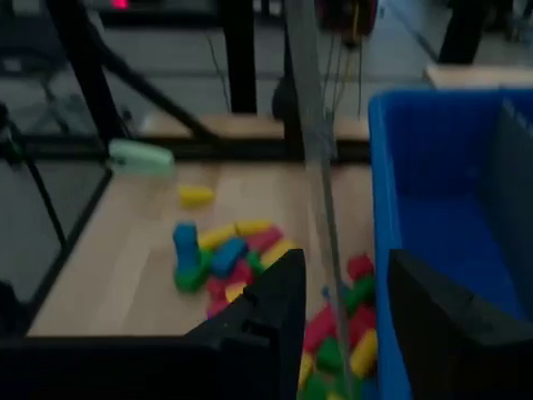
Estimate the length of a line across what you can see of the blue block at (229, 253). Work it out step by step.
True size ≈ 6.8 cm
Endpoints: (214, 274), (241, 238)
Size in pixels = √((241 − 214)² + (274 − 238)²) = 45 px
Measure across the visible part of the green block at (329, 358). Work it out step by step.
True size ≈ 3.7 cm
Endpoints: (329, 338), (329, 371)
Size in pixels = 371 − 338 = 33 px
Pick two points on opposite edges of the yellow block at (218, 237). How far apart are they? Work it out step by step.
True size ≈ 5.9 cm
Endpoints: (199, 244), (236, 232)
Size in pixels = √((236 − 199)² + (244 − 232)²) = 39 px
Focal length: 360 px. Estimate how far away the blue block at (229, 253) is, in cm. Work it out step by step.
Depth = focal length × true size ÷ size in pixels = 360 × 6.8 ÷ 45 = 54.4 cm
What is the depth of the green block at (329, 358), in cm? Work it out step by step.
Depth = focal length × true size ÷ size in pixels = 360 × 3.7 ÷ 33 = 40.4 cm
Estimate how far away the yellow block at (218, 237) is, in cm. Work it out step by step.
Depth = focal length × true size ÷ size in pixels = 360 × 5.9 ÷ 39 = 54.5 cm
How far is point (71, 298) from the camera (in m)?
0.50
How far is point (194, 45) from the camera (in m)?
3.06
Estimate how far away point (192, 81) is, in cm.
255.5
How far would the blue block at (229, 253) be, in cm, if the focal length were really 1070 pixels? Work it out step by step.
Depth = focal length × true size ÷ size in pixels = 1070 × 6.8 ÷ 45 = 161.7 cm
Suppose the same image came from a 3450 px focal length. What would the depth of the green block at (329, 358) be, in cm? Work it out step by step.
Depth = focal length × true size ÷ size in pixels = 3450 × 3.7 ÷ 33 = 386.8 cm
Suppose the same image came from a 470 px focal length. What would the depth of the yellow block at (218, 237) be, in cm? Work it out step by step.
Depth = focal length × true size ÷ size in pixels = 470 × 5.9 ÷ 39 = 71.1 cm
